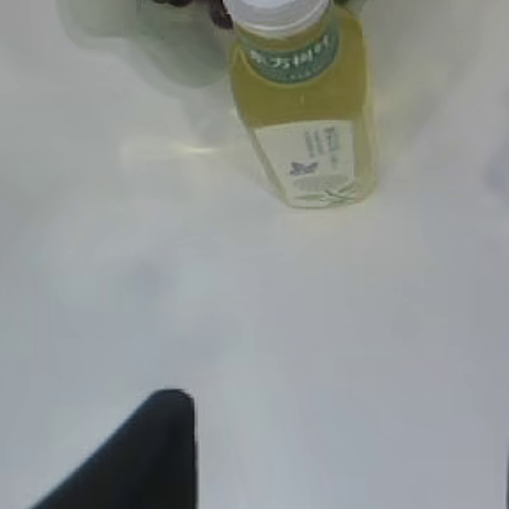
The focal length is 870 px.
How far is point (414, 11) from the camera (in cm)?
52.9
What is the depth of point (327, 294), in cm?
48.2
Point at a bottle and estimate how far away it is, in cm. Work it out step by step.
Location: (301, 62)
Edges: (231, 70), (366, 53)
Apparent span = √((366 − 231)² + (70 − 53)²) = 136 px
Physical span ≈ 5.8 cm
Depth = focal length × physical span / apparent span = 870 × 5.8 / 136 = 37.1 cm
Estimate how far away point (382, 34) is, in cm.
52.7
